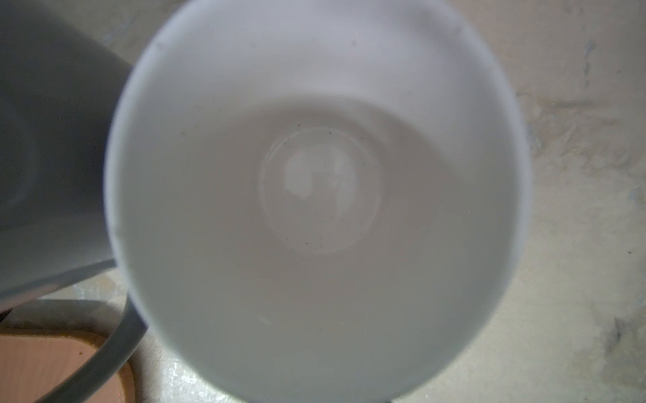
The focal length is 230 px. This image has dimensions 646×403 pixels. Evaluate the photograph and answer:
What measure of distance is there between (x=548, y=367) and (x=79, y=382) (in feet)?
0.756

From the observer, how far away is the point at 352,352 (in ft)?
0.210

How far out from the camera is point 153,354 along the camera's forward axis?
141 mm

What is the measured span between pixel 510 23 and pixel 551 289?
15.1cm

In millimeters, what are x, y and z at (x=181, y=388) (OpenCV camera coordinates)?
(-86, 111, 142)

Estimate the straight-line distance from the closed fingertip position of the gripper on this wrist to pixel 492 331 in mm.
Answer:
117

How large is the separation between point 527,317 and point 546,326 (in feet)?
0.042

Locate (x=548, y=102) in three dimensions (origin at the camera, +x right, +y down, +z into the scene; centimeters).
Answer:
(13.6, -5.3, 13.4)

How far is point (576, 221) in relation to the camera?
0.444 ft

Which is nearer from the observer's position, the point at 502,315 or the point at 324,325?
the point at 324,325

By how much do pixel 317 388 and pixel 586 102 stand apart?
0.201 metres

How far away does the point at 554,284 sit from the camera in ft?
0.448

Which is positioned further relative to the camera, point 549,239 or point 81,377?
point 549,239

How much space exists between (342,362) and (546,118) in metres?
0.171

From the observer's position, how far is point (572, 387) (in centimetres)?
13.8

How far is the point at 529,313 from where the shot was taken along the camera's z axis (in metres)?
0.137

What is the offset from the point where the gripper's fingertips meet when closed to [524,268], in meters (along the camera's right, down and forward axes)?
(0.125, -0.011, 0.042)

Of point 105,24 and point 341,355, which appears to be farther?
point 105,24

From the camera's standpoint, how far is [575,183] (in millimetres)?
135

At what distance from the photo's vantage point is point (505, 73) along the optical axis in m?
0.135

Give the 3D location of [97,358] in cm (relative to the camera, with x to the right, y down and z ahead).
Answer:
(-7.7, 5.2, 7.9)

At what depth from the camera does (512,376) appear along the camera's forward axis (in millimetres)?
138

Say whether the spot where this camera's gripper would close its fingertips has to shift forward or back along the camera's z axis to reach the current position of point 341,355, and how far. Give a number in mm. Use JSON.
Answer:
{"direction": "back", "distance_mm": 31}

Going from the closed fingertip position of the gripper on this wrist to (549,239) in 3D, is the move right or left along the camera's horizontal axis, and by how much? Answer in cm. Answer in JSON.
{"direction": "right", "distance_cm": 13.9}

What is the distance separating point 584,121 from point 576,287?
9.3cm
